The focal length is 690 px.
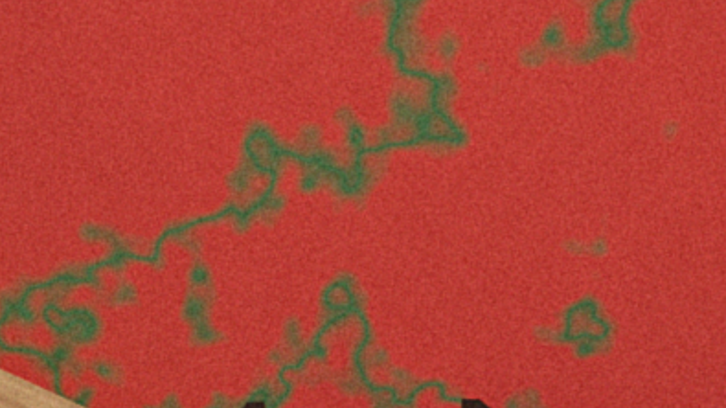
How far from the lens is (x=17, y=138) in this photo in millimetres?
121

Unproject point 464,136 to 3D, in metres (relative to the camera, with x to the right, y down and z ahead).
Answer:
(0.018, -0.012, 0.128)

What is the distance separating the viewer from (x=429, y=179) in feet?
0.424

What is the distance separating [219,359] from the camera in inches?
5.30

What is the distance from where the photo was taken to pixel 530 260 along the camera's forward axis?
13.5cm

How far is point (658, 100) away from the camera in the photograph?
12.9cm

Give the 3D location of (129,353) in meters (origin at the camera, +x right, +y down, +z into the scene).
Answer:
(-0.047, 0.030, 0.133)

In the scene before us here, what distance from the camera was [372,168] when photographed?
12.8 centimetres

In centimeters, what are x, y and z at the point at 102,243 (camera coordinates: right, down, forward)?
(-5.0, 0.8, 12.7)

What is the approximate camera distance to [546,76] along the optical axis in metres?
0.126

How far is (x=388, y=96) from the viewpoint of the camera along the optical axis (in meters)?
0.125

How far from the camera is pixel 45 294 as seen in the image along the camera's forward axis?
0.128m
